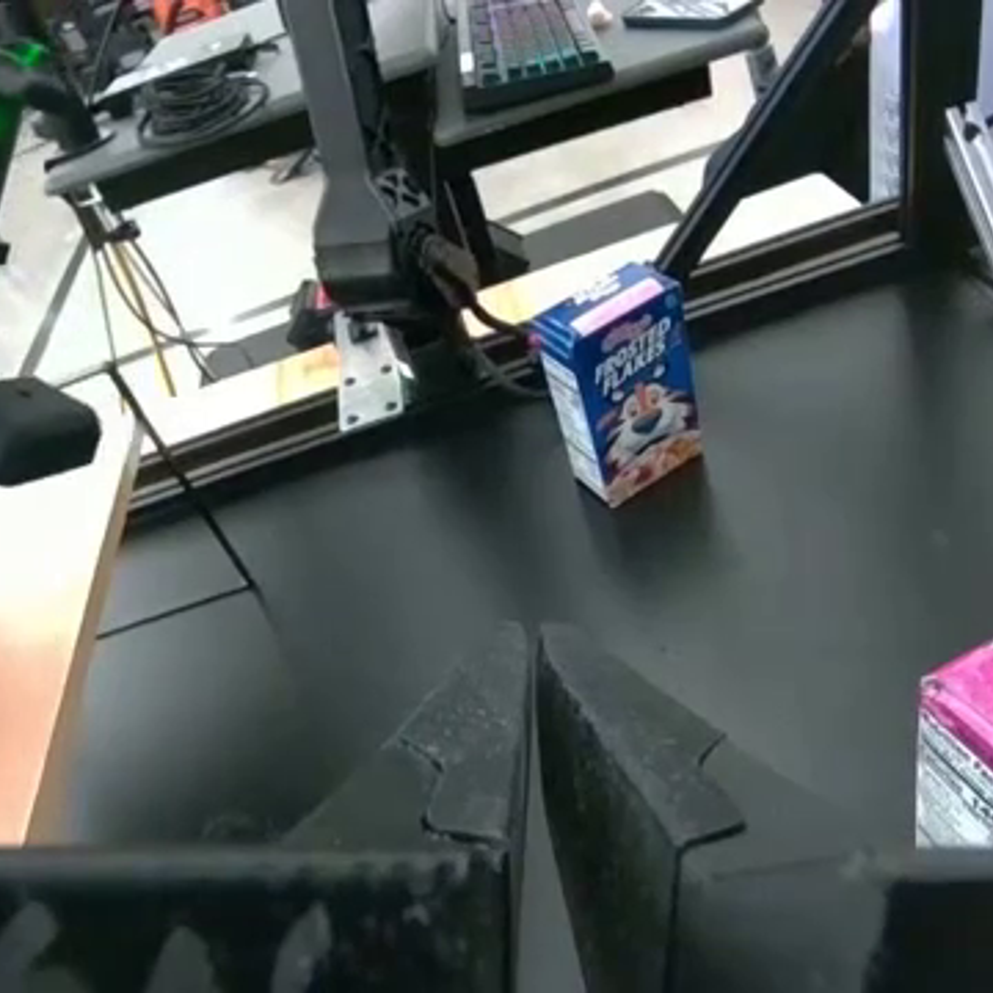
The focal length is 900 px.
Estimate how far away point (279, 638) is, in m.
0.544
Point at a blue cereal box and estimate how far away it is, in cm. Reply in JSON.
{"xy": [616, 362], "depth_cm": 48.6}
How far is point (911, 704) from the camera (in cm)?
39.3
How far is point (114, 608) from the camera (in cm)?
61.3
